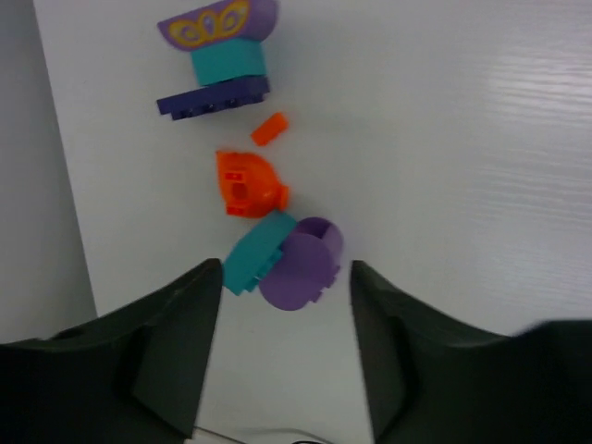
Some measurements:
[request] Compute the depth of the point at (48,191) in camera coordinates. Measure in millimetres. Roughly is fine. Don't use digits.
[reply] three hundred eighty-three millimetres
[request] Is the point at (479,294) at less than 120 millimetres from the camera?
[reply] nope
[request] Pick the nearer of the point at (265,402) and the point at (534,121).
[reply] the point at (534,121)
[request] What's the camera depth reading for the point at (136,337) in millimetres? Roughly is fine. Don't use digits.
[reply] seventy-three millimetres
